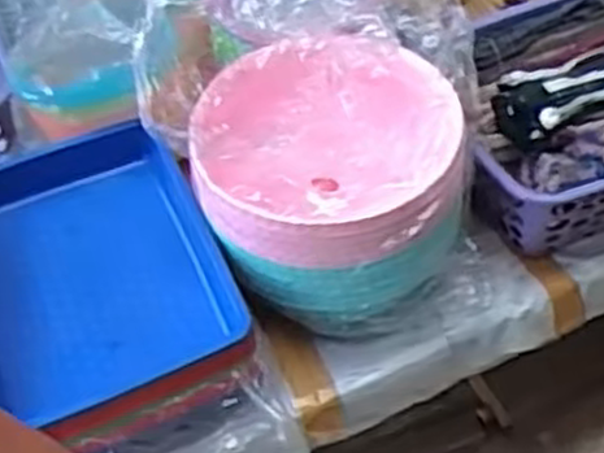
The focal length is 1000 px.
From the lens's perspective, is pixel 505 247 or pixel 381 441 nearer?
pixel 505 247

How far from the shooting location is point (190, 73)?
105.8 centimetres

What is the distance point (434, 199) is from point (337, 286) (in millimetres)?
137

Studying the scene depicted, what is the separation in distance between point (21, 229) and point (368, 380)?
0.415 metres

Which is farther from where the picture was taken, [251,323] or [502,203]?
[502,203]

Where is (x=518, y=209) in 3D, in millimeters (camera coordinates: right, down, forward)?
(241, -18, 1095)

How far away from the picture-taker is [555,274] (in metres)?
1.166

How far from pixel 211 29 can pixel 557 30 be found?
472 mm

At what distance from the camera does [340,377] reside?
43.93 inches

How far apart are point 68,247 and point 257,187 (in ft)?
0.815

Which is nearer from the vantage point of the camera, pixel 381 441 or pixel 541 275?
pixel 541 275

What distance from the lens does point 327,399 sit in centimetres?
108.7

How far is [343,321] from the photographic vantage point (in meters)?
1.063

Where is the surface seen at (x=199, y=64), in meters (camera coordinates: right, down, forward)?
(-0.110, -0.175, 1.078)

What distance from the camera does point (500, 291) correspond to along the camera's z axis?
1.123 meters

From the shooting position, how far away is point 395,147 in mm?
1100

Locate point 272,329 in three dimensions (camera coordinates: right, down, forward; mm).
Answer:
(-32, 111, 1102)

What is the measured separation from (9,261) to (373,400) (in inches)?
16.79

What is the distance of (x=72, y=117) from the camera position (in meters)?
1.152

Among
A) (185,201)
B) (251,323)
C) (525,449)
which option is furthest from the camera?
(525,449)

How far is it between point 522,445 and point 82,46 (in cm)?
84.3

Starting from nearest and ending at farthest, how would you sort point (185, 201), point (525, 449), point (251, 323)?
1. point (251, 323)
2. point (185, 201)
3. point (525, 449)

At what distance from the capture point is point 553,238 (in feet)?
3.740
